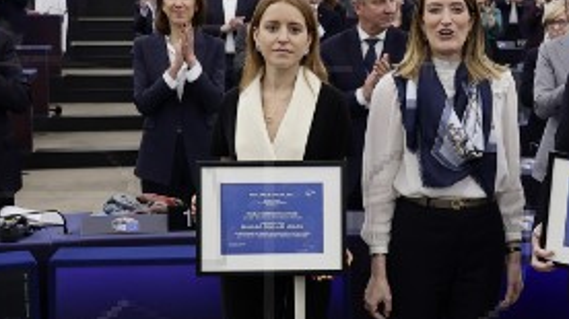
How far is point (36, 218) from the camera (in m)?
3.703
